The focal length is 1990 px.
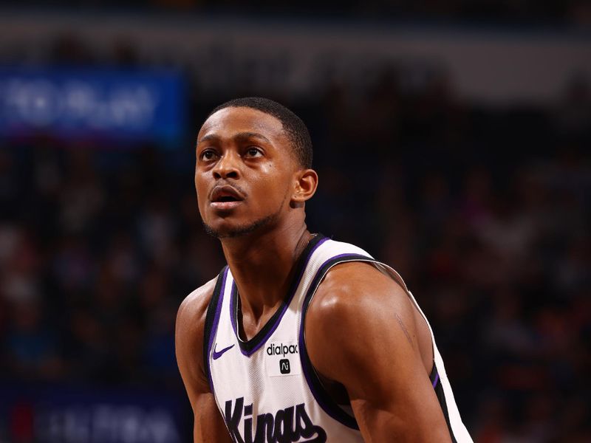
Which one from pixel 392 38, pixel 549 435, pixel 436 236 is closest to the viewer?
pixel 549 435

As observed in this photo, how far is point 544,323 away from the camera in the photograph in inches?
706

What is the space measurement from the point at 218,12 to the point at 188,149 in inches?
77.1

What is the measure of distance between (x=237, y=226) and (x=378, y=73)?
16.6 metres

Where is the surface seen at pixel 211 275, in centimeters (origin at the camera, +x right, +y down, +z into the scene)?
(-76, 49, 1800)

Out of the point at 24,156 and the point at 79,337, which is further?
the point at 24,156

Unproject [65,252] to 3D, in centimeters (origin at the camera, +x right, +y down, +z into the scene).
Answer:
(-214, 29, 1853)

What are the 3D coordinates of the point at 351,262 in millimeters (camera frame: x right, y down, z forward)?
(166, 122, 5914)

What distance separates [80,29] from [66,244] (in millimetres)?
3779

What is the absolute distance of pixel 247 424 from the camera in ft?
20.7

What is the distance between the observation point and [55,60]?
1992 cm

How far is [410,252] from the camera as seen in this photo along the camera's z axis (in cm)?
1859

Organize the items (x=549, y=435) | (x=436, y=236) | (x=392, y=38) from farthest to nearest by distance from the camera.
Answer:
(x=392, y=38) > (x=436, y=236) > (x=549, y=435)

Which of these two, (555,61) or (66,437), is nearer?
(66,437)

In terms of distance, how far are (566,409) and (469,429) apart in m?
0.82

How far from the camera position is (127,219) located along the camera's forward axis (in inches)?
767

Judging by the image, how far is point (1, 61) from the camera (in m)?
19.9

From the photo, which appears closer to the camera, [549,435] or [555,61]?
[549,435]

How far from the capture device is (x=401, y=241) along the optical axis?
18609 millimetres

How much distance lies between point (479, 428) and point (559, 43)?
8.19 metres

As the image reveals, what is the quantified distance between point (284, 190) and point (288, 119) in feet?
0.83

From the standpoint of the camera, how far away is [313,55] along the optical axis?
22.7 meters

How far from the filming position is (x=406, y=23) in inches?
894
